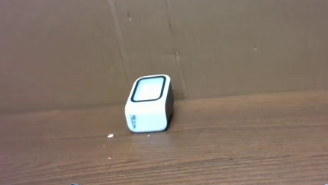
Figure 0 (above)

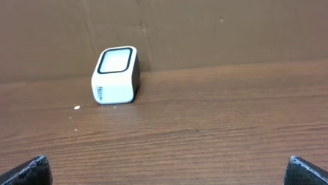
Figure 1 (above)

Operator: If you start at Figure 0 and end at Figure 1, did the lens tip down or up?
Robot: Down
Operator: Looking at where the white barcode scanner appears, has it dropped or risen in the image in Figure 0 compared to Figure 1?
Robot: Dropped
